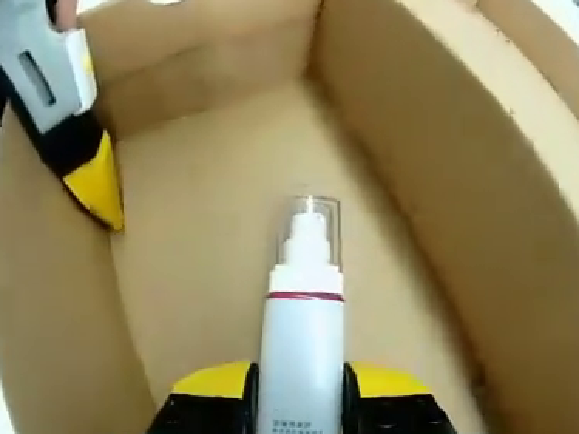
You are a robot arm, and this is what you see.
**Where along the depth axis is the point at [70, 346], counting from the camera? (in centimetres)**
Approximately 9.0 cm

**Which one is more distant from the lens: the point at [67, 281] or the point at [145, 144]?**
The point at [145, 144]

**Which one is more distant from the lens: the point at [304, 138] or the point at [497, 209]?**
The point at [304, 138]

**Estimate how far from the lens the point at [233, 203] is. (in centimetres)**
Approximately 16.7 cm

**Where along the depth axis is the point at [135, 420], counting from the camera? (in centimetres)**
Approximately 10.5 cm

